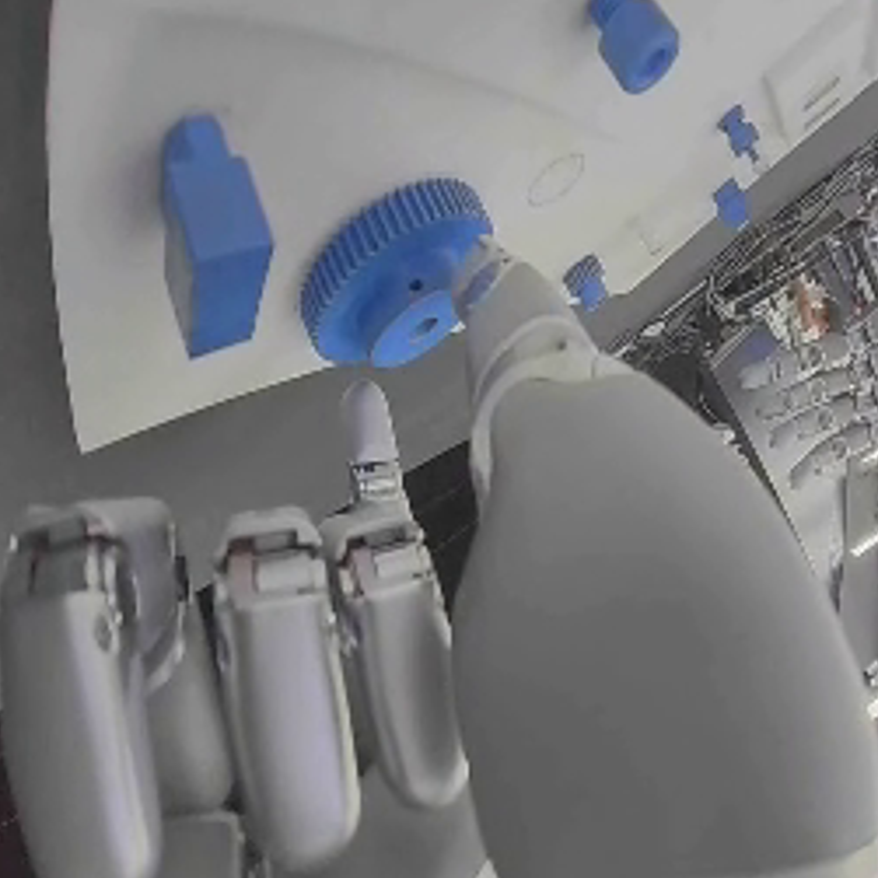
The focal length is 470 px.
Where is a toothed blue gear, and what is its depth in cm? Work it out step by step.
Pixel: (379, 292)
Opposite edges: (321, 353), (477, 197)
Apparent size = √((477 - 321)² + (353 - 197)²) = 221 px
True size ≈ 5.5 cm
Depth = focal length × true size / apparent size = 470 × 5.5 / 221 = 11.7 cm
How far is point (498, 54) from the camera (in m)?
0.070
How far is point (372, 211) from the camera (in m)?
0.107
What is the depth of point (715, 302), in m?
0.699
